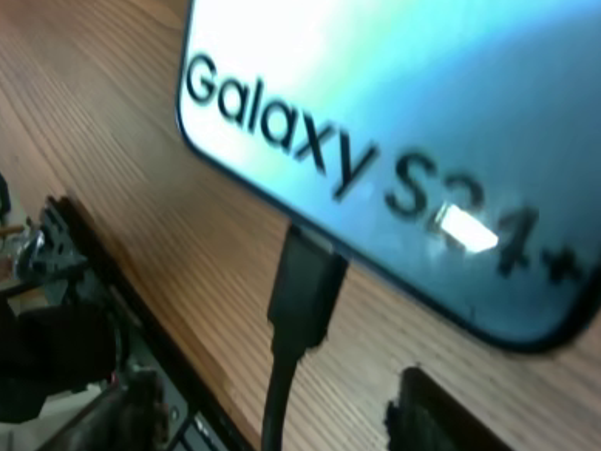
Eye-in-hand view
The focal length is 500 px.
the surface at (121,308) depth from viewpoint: 381 mm
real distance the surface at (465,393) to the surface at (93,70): 403 mm
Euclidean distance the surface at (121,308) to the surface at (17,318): 73 mm
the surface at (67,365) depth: 326 mm
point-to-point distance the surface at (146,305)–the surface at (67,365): 91 mm
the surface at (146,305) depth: 409 mm
